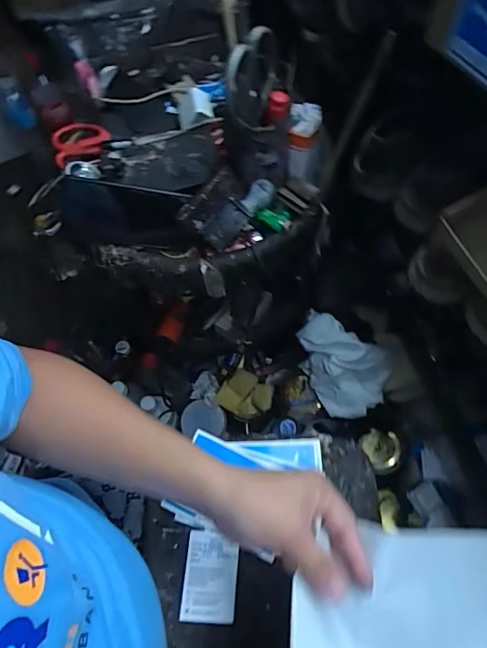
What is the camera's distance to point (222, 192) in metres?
0.58

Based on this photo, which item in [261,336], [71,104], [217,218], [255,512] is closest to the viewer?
[255,512]

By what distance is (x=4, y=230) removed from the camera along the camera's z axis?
3.976 ft

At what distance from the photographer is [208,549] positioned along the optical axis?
1.499ft

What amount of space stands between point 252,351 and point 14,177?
0.89 m

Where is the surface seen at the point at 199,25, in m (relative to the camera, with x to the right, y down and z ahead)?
(-0.109, -0.748, 1.098)

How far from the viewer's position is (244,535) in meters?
0.36

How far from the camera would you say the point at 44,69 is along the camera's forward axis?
1.14m

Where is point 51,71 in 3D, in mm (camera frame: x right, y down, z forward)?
(-490, -648, 1134)

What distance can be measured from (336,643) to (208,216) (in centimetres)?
46.6

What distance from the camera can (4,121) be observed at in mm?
1221

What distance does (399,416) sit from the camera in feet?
2.92

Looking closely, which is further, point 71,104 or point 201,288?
point 71,104

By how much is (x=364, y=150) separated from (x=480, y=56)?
0.23 m

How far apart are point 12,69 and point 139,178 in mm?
853

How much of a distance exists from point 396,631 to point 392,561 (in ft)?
0.16

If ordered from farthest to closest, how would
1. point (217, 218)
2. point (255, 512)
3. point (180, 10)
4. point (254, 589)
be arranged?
point (180, 10) > point (217, 218) > point (254, 589) > point (255, 512)

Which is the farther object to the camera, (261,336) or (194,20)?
(194,20)

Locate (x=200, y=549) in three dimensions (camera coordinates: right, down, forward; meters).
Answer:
(-0.043, 0.229, 0.456)

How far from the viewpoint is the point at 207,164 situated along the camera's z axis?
23.91 inches

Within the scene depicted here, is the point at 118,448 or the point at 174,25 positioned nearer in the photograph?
the point at 118,448

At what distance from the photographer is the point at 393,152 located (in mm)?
622
